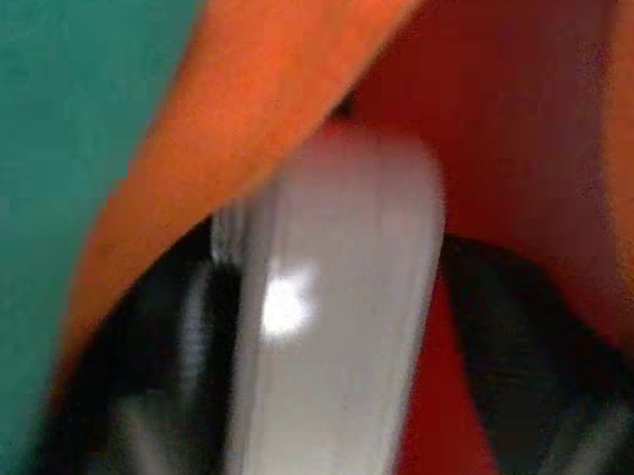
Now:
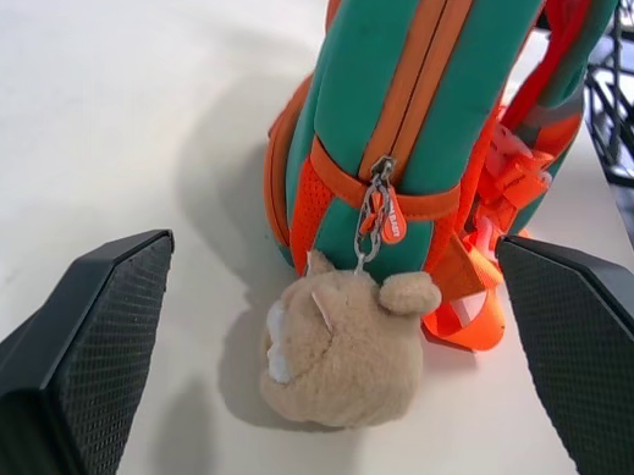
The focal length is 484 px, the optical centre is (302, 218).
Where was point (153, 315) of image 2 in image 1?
on the gripper
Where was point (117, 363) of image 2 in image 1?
on the gripper
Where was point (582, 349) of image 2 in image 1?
on the gripper
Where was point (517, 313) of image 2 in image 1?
on the gripper
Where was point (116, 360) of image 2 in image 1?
on the gripper
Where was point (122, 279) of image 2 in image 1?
on the gripper
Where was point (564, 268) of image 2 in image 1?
on the gripper
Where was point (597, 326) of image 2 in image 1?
on the gripper
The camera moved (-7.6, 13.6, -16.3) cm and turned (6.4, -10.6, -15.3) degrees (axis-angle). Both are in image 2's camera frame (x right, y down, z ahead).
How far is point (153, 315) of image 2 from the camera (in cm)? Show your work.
Same point in image 1: it moves with the camera, so can't triangulate
Depth by eye: about 9.4 cm
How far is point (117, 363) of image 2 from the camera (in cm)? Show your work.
Same point in image 1: it moves with the camera, so can't triangulate
Depth by eye: about 7.4 cm
